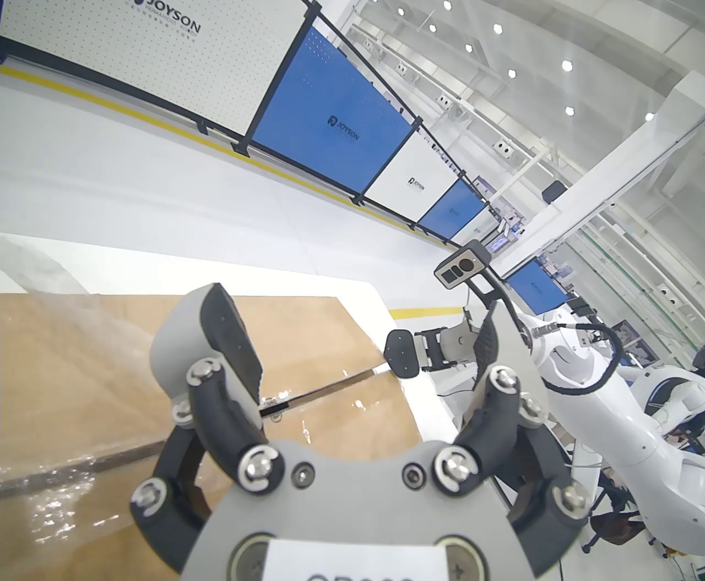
Comparing point [612, 234] and point [194, 91], the smaller distance from the camera belongs to point [194, 91].
Between point [410, 429] and point [445, 229], the lens is nearest to point [410, 429].
Point [316, 247] lies at roughly 2.05 meters from the camera.
The 3D distance between point [612, 234] and point [194, 91] comes to 7.51 meters.
Point [611, 185] is at a depth of 3.97 meters.
The 3D distance between point [445, 229] and point [611, 185] comes to 2.75 meters.
A string stretched from point [315, 263] to point [410, 429] would measure 1.69 meters.
Measured from the camera, point [315, 263] is 1.91 meters away.
